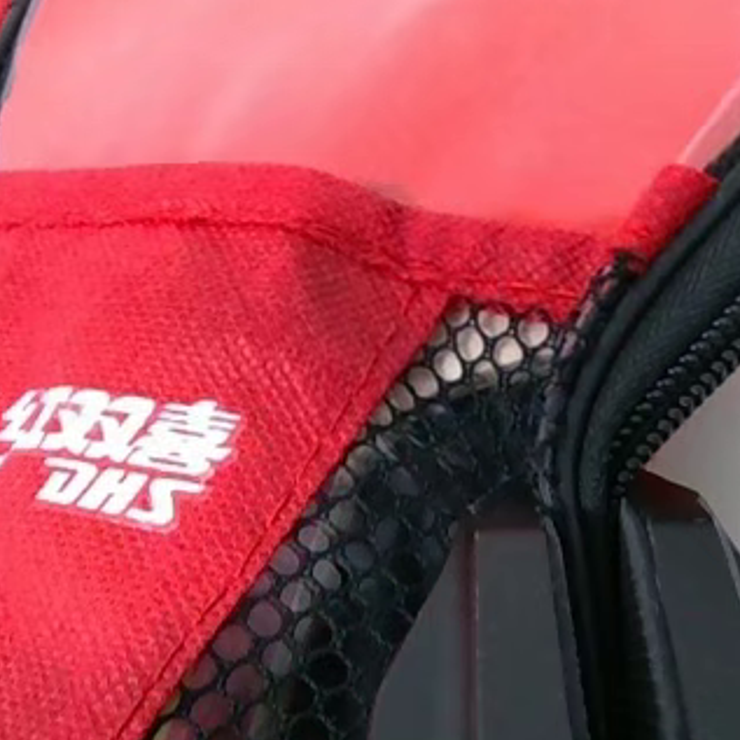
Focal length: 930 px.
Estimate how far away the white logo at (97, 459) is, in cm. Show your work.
Physical size ≈ 1.4 cm
Endpoints: (85, 513), (113, 395)
Size in the image = √((113 − 85)² + (513 − 395)²) = 121 px
Distance from the camera = focal length × physical size / size in the image = 930 × 1.4 / 121 = 10.8 cm
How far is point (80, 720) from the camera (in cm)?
8.9
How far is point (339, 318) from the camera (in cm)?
10.2
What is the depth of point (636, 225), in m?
0.089
